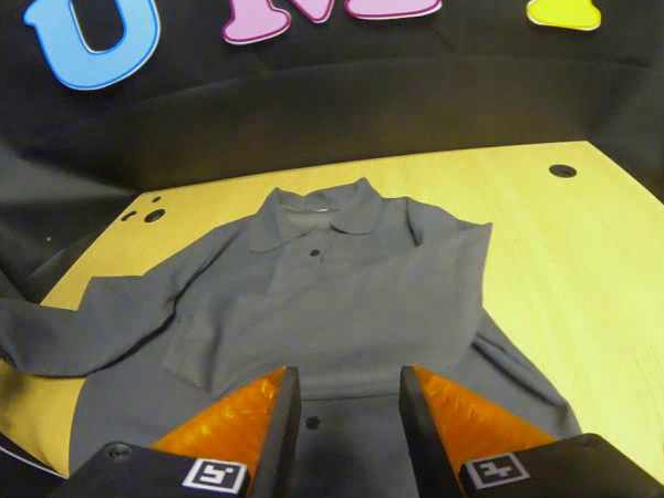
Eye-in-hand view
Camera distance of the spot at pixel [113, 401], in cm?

32.6 centimetres.

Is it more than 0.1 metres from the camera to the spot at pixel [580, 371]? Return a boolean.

True

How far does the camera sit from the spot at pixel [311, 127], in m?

0.674 metres.

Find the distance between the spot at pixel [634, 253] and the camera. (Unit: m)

0.353 metres.

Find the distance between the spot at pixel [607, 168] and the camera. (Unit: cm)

53.4 centimetres.

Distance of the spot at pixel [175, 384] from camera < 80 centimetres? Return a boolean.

True

